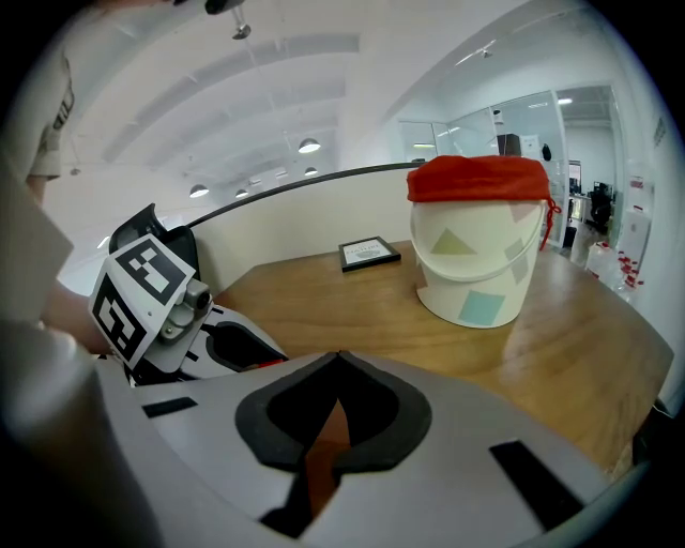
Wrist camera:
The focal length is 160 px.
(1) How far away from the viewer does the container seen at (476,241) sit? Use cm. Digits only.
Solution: 12.8
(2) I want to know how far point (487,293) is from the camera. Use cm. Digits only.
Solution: 14.0
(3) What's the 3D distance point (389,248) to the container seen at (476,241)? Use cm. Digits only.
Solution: 32.1
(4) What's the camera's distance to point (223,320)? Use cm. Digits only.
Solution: 15.3
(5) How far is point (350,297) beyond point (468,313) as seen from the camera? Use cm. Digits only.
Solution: 13.7
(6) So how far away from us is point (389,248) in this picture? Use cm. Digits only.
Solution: 44.7
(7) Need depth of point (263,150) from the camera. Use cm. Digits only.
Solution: 380.6
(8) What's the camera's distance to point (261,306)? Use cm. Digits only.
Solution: 33.9
